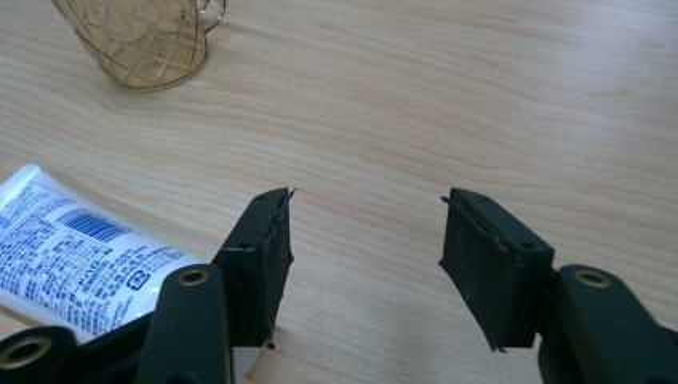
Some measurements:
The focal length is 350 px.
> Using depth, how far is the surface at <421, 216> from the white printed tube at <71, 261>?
6 inches
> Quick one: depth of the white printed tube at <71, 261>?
5 inches
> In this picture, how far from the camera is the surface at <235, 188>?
7 inches
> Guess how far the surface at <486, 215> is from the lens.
3 inches
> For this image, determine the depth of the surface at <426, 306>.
6 inches
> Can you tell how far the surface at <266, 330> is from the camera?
3 inches
